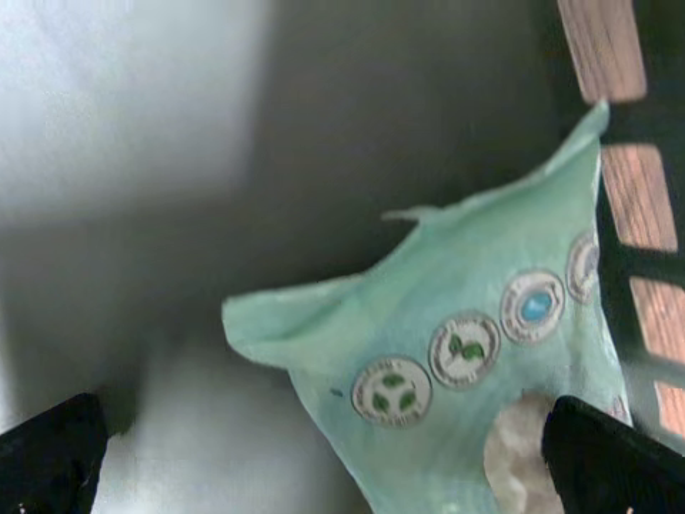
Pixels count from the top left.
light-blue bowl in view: N
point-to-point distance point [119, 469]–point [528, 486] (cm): 8.8
